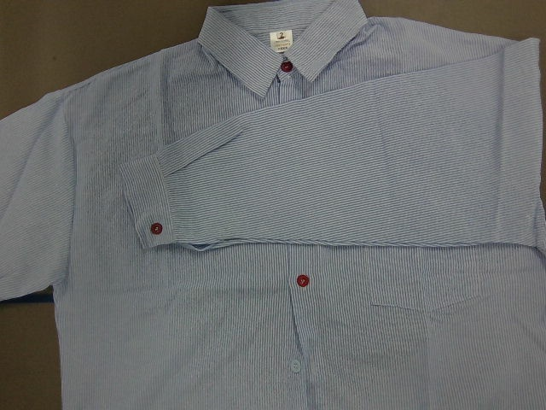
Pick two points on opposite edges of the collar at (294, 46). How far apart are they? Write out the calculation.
Physical size: about 15.4 cm
Edge pixels: (211, 54), (348, 41)
Apparent size = sqrt((348 - 211)^2 + (54 - 41)^2) = 138 px
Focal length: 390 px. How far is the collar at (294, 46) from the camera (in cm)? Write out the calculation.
Distance from the camera = focal length * physical size / apparent size = 390 * 15.4 / 138 = 43.5 cm
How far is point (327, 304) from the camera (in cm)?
41.8
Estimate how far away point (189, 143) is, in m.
0.449
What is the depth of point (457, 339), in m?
0.408
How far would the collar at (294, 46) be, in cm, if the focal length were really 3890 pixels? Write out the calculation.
Distance from the camera = focal length * physical size / apparent size = 3890 * 15.4 / 138 = 434.1 cm
